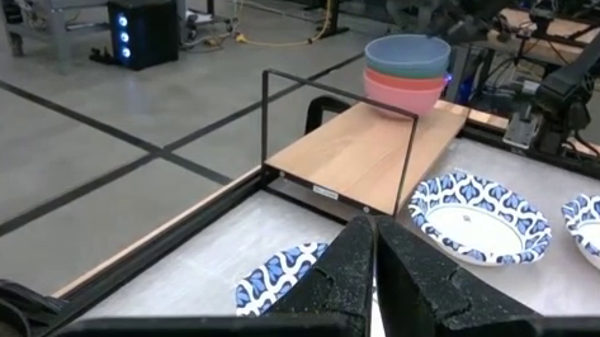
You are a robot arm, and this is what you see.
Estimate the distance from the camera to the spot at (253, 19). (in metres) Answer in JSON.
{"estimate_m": 4.84}
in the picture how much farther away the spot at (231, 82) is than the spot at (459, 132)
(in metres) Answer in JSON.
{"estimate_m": 2.29}
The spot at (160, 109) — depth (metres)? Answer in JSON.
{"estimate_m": 2.66}
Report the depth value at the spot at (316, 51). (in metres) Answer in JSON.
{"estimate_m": 4.01}
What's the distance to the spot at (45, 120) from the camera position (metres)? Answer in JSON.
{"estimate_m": 2.44}
